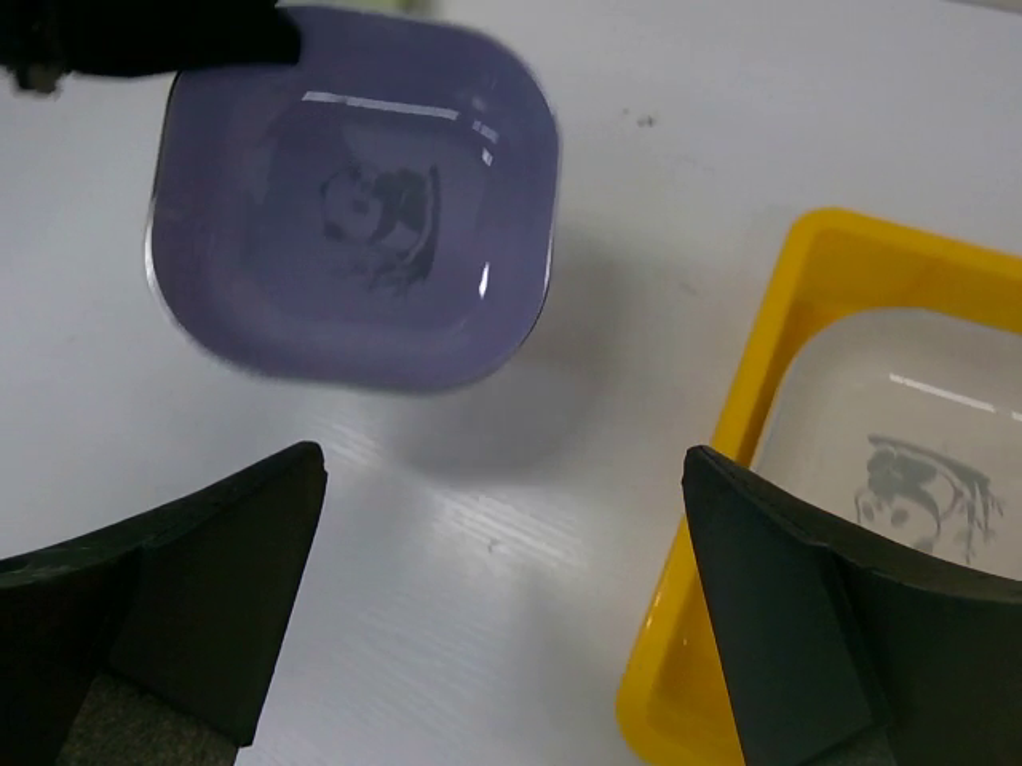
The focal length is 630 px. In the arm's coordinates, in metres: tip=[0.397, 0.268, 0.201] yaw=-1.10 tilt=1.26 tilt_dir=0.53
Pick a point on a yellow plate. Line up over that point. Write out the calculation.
Yellow plate: at (847, 264)
Where the gripper would land: (579, 550)
Gap right in the image: about 0.135 m
Gap up in the image: about 0.124 m
Image right, in the arm's axes = (cos(yaw), sin(yaw)) = (cos(-1.10), sin(-1.10)) = (0.454, -0.891)
Image up, in the arm's axes = (-sin(yaw), cos(yaw)) = (0.891, 0.454)
Move = gap right * image right + gap up * image up = 0.135 * (0.454, -0.891) + 0.124 * (0.891, 0.454) = (0.172, -0.064) m
Goal = tip + move = (0.397, 0.268) + (0.172, -0.064) = (0.569, 0.204) m
Distance to move = sqrt(0.172^2 + (-0.064)^2) = 0.184 m
Lined up to begin with (within 0.02 m)? 0.184 >= 0.02, so no
